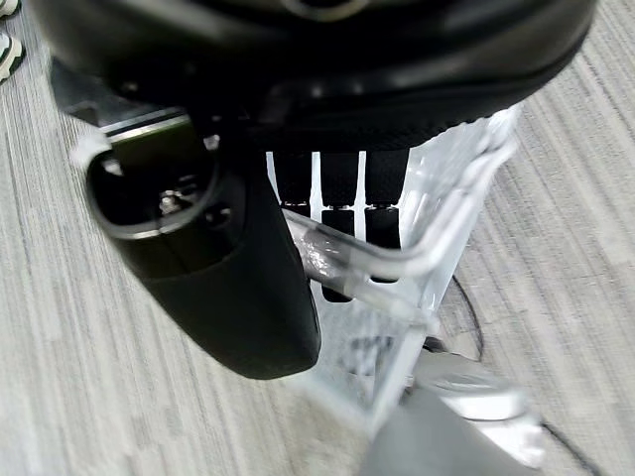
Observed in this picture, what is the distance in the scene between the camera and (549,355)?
58.1 cm

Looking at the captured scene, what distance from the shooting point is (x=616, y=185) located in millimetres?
641

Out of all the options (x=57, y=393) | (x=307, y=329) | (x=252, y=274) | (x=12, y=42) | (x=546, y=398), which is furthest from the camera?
(x=12, y=42)

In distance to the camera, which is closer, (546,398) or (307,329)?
(307,329)

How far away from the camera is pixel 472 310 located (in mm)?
608

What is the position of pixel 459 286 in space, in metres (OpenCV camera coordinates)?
(0.295, 0.080, 0.619)

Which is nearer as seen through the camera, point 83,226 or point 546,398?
point 546,398

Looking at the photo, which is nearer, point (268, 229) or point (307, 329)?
point (268, 229)

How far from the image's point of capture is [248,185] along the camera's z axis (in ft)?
0.190

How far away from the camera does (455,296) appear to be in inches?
24.25

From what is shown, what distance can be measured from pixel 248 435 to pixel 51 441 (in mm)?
459

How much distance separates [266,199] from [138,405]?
791 millimetres

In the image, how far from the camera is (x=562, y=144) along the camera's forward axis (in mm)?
667

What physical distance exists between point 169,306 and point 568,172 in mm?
846

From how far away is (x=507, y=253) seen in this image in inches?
24.68

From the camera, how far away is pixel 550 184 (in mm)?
651

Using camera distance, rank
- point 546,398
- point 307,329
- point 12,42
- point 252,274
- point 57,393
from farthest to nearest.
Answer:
point 12,42 → point 57,393 → point 546,398 → point 307,329 → point 252,274

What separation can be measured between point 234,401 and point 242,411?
0.026 m

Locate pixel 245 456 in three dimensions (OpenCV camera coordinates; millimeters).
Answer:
(-148, 432, 616)

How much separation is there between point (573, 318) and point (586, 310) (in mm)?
32

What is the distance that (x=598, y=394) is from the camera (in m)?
0.562

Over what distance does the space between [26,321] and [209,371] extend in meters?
0.481

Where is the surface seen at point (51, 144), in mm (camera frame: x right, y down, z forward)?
(-713, -276, 796)
